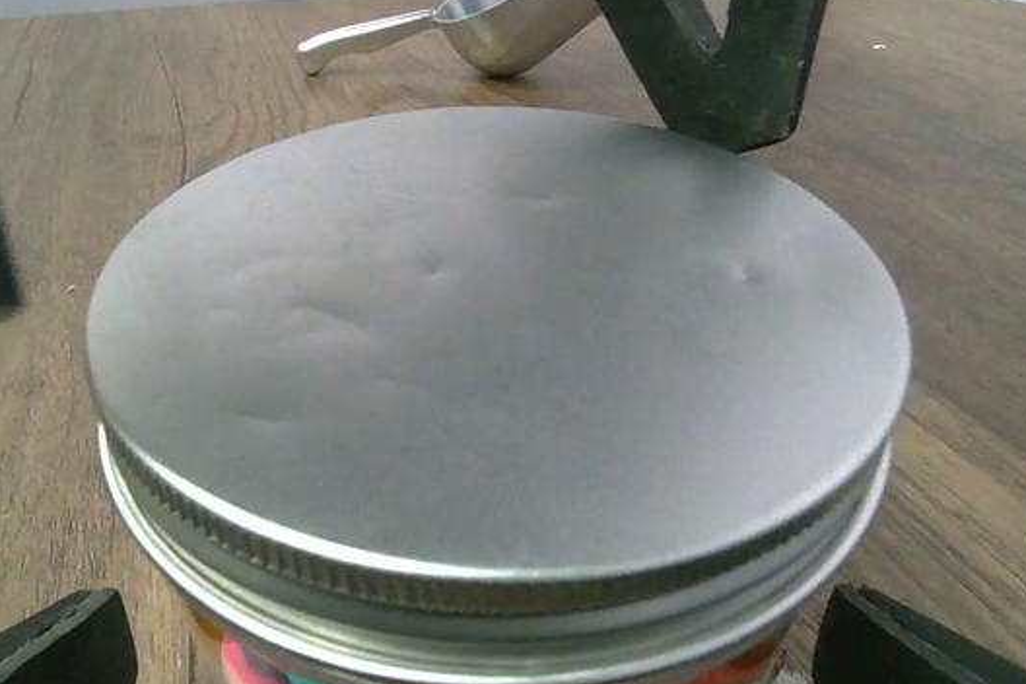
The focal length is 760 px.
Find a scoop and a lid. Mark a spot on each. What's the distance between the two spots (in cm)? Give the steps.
Scoop: pixel (512, 16), depth ≈ 31.9 cm
Lid: pixel (525, 372), depth ≈ 6.7 cm
Difference in the image plane ≈ 14.7 cm
Depth difference = 31.9 - 6.7 = 25.2 cm
Straight-line distance = √(difference in the image plane² + depth difference²) = √(14.7² + 25.2²) = 29.2 cm
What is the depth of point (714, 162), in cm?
9.4
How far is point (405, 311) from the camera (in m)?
0.072
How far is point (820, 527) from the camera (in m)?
0.060
